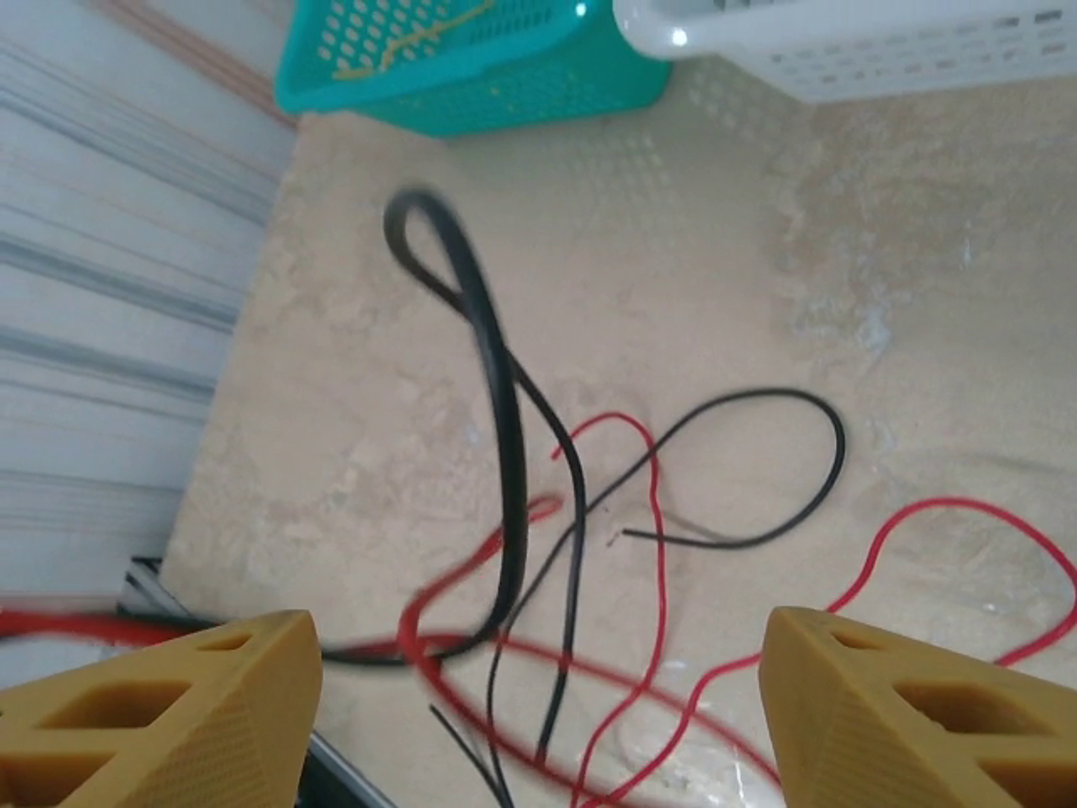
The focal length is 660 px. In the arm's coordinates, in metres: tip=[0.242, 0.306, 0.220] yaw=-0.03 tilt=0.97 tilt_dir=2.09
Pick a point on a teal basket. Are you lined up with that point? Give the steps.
Teal basket: pixel (443, 68)
Where the gripper would land if it went straight down: (872, 625)
Error right in the picture ≈ -0.127 m
Error up in the picture ≈ 0.249 m
Picture right, in the arm's axes = (cos(yaw), sin(yaw)) = (cos(-0.03), sin(-0.03)) = (1.000, -0.030)
Picture up, in the arm's axes = (-sin(yaw), cos(yaw)) = (0.030, 1.000)
Move = error right × picture right + error up × picture up = -0.127 × (1.000, -0.030) + 0.249 × (0.030, 1.000) = (-0.120, 0.253) m
Target = tip + move = (0.242, 0.306) + (-0.120, 0.253) = (0.122, 0.559) m
Distance to move = √((-0.120)² + 0.253²) = 0.280 m
Lined up (within 0.02 m)? 0.280 ≥ 0.02, so no
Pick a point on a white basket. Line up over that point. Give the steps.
White basket: pixel (973, 42)
Where the gripper would land if it went straight down: (872, 625)
Error right in the picture ≈ 0.070 m
Error up in the picture ≈ 0.186 m
Picture right, in the arm's axes = (cos(yaw), sin(yaw)) = (cos(-0.03), sin(-0.03)) = (1.000, -0.030)
Picture up, in the arm's axes = (-sin(yaw), cos(yaw)) = (0.030, 1.000)
Move = error right × picture right + error up × picture up = 0.070 × (1.000, -0.030) + 0.186 × (0.030, 1.000) = (0.076, 0.184) m
Target = tip + move = (0.242, 0.306) + (0.076, 0.184) = (0.318, 0.490) m
Distance to move = √(0.076² + 0.184²) = 0.199 m
Lined up before the move (within 0.02 m)? 0.199 ≥ 0.02, so no
